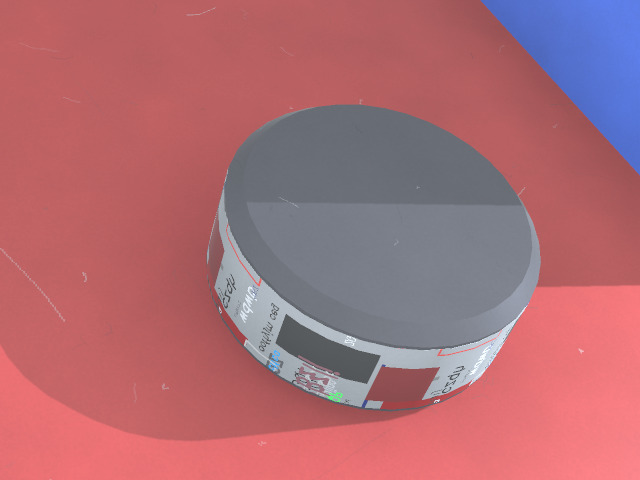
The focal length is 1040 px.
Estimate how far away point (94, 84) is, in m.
0.324
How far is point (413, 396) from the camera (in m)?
0.259
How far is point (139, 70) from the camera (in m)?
0.334
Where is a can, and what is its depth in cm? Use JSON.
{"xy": [369, 256], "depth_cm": 25.3}
